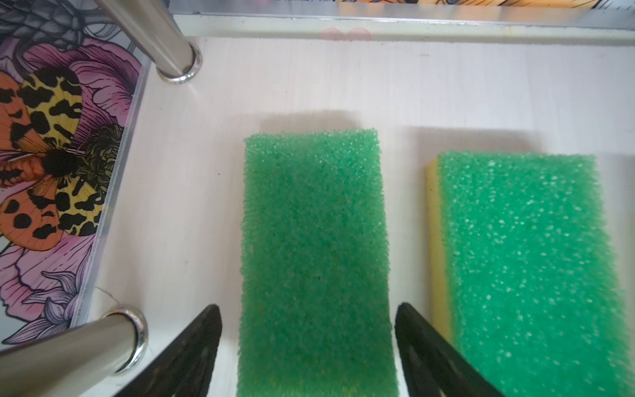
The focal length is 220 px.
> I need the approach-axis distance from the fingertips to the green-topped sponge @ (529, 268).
About 0.008 meters.
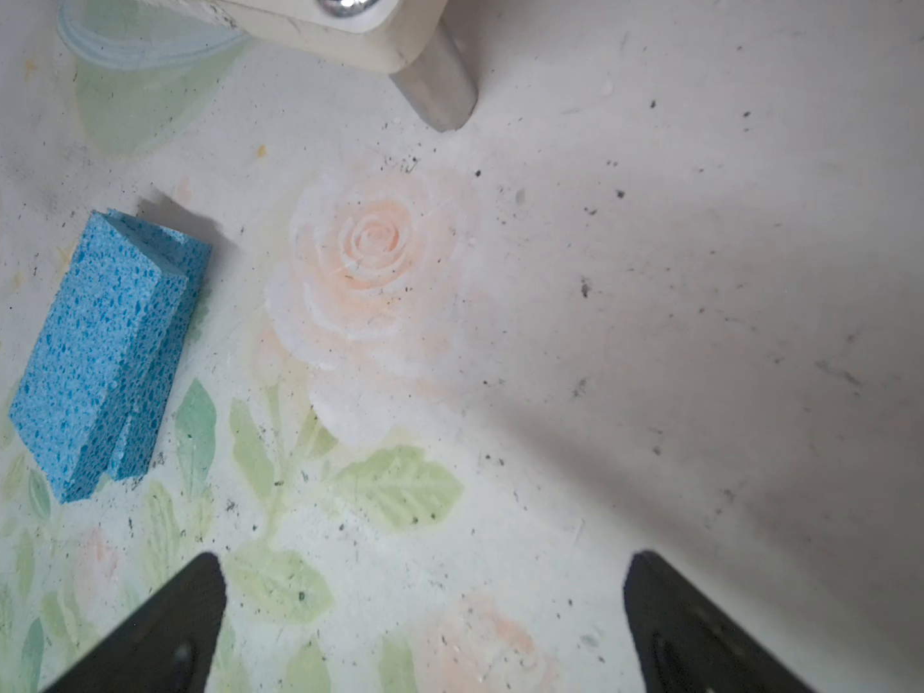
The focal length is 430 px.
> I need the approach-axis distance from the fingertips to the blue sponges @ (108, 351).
About 0.119 meters.
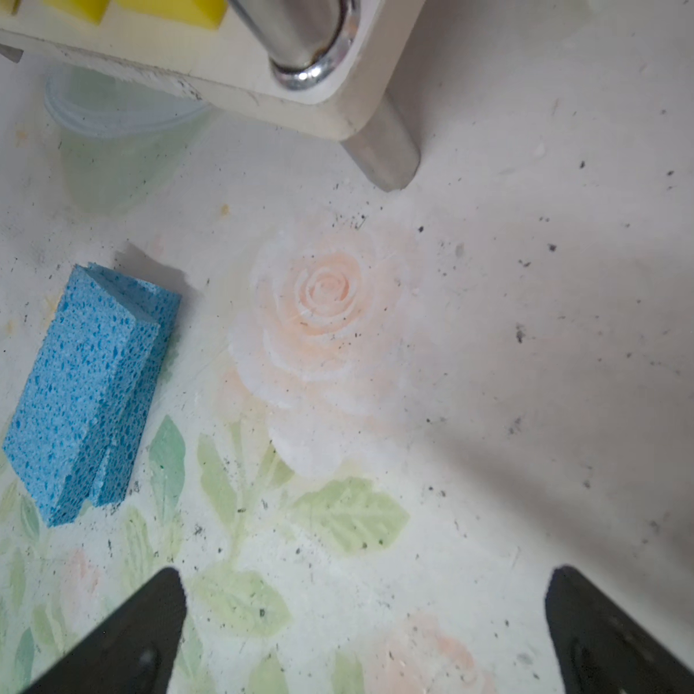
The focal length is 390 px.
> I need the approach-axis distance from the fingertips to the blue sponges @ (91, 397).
About 0.116 meters.
